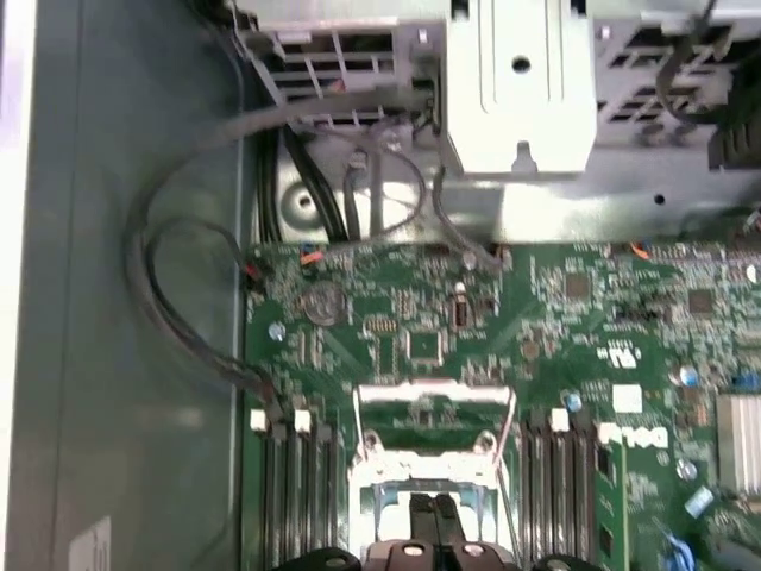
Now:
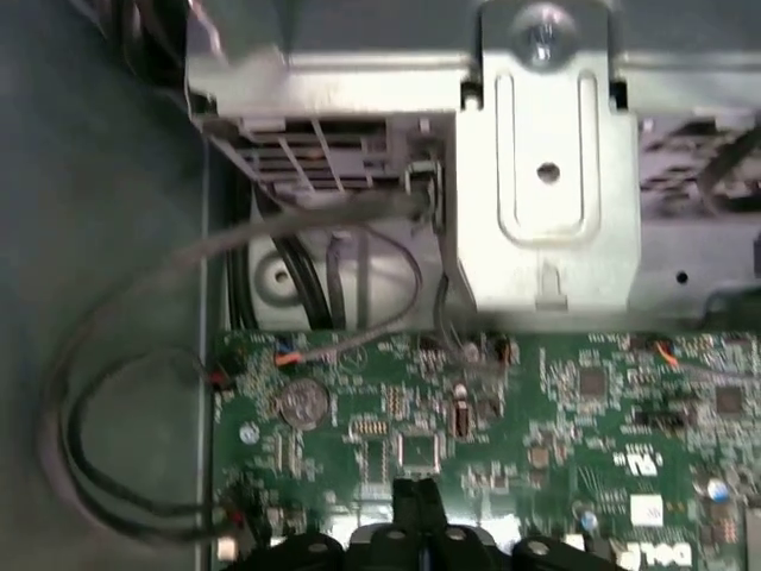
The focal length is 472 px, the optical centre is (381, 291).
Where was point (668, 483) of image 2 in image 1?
[646, 374]
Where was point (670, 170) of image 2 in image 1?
[639, 93]
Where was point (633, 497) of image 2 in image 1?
[614, 387]
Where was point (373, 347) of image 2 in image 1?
[385, 257]
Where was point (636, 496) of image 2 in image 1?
[618, 386]
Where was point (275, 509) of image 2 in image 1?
[298, 396]
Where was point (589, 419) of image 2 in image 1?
[574, 318]
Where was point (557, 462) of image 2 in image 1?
[546, 355]
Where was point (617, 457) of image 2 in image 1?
[600, 351]
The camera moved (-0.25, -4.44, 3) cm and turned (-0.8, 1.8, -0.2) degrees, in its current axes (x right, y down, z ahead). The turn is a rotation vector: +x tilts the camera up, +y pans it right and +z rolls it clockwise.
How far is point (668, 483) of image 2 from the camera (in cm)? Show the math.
Same point in image 1: (646, 374)
Lens distortion: small
Corrected for the turn = (646, 374) rotated by (0.8, -1.8, 0.2) degrees = (626, 367)
Shift in y = 367 - 483 = -116 px
Pixels from centre = 367 - 291 = 76 px
Depth = (focal length * move down - pixels from centre * move ahead) / shift = (472 * (-4.44) - 76 * 3) / (-116) = (-2095.68 - 228) / (-116) = -2323.68 / (-116) = 20.0 cm
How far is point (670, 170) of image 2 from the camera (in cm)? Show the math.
Same point in image 1: (639, 93)
Lens distortion: small
Corrected for the turn = (639, 93) rotated by (0.8, -1.8, 0.2) degrees = (622, 89)
Shift in y = 89 - 170 = -81 px
Pixels from centre = 89 - 291 = -202 px
Depth = (focal length * move down - pixels from centre * move ahead) / shift = (472 * (-4.44) - (-202) * 3) / (-81) = (-2095.68 - (-606)) / (-81) = -1489.68 / (-81) = 18.4 cm
